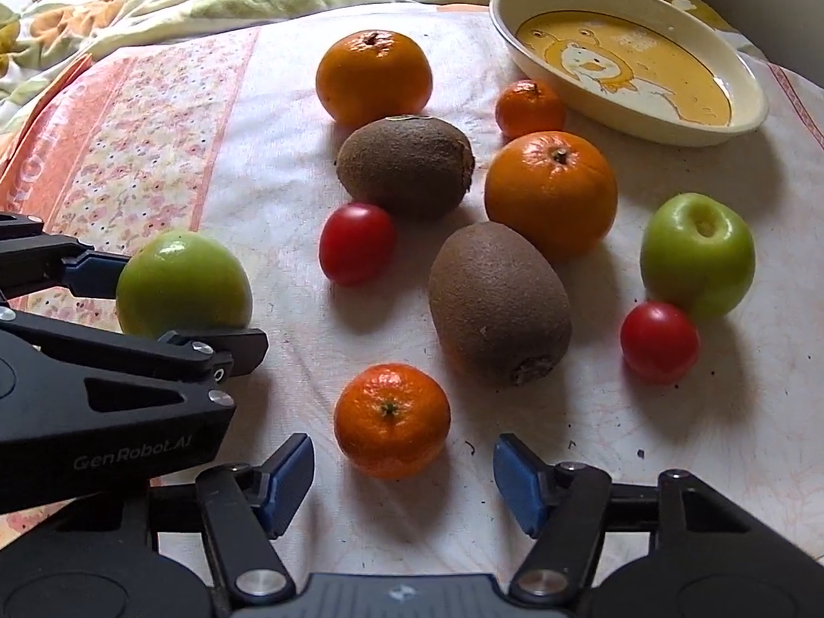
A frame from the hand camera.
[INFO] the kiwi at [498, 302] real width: 0.049m
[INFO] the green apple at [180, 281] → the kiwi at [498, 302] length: 0.110m
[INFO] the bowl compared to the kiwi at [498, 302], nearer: the kiwi
